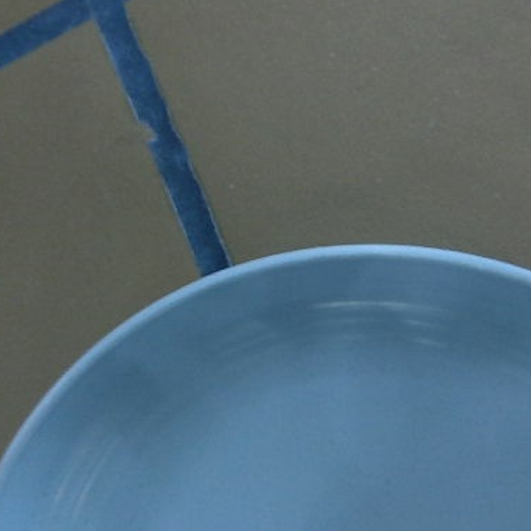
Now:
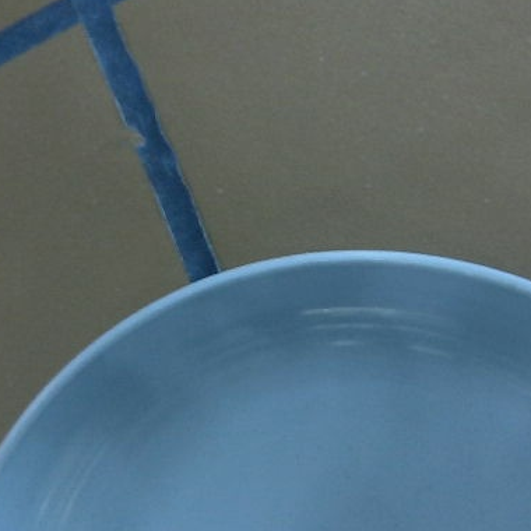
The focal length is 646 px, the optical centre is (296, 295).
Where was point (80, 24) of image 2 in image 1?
[92, 20]
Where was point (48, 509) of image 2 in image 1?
[60, 501]
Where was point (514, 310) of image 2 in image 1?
[525, 304]
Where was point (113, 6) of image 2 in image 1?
[125, 2]
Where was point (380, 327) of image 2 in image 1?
[391, 321]
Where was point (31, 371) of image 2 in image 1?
[43, 364]
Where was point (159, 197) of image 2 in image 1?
[171, 192]
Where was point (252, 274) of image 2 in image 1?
[263, 268]
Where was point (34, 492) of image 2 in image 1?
[47, 484]
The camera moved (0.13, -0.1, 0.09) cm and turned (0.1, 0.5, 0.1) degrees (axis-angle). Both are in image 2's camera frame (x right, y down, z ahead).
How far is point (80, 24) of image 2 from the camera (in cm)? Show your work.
Match in image 1: (92, 20)
Lens distortion: small
Without the rotation = (92, 20) rotated by (-0.1, -0.5, -0.1) degrees = (85, 21)
Parallax in x = 85 − 80 = 5 px, too small to triangulate
Depth by eye ≈ 18.8 cm
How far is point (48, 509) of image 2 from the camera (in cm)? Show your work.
Match in image 1: (60, 501)
Lens distortion: small
Without the rotation = (60, 501) rotated by (-0.1, -0.5, -0.1) degrees = (54, 503)
Parallax in x = 54 − 48 = 6 px, too small to triangulate
Depth by eye ≈ 16.0 cm
